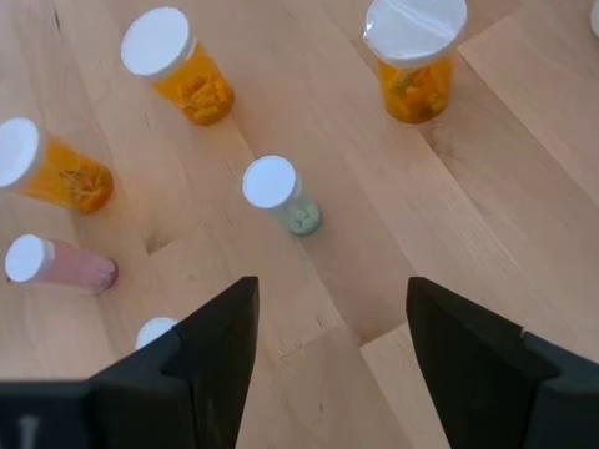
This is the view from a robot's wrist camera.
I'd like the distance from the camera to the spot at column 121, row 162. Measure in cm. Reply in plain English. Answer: It's roughly 29.4 cm from the lens.
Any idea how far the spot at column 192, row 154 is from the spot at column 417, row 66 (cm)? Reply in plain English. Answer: Best guess: 16.1 cm.
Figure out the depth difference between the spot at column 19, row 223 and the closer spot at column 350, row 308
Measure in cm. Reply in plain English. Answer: That's about 8.3 cm.
